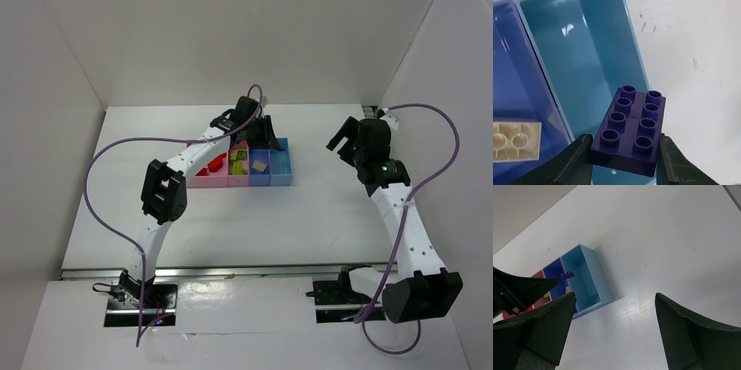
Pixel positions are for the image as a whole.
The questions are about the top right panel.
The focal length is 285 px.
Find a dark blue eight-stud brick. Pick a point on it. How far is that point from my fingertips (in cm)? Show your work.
Where the fingertips would meet: at (619, 142), depth ≈ 14.9 cm
Dark blue eight-stud brick: at (631, 128), depth ≈ 14.7 cm
Forward = object depth − fingertip depth = 14.7 − 14.9 = -0.2 cm
Right of the fingertips ≈ 0.6 cm
Down from the fingertips ≈ -0.7 cm
Total distance = √(forward² + right² + down²) = √((-0.2)² + 0.6² + (-0.7)²) = 0.9 cm
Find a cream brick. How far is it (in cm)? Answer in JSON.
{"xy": [507, 140], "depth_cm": 21.7}
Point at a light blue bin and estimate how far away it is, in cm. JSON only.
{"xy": [580, 29], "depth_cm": 25.8}
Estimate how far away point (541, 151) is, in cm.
25.6
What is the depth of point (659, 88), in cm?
32.1
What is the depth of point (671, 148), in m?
0.123
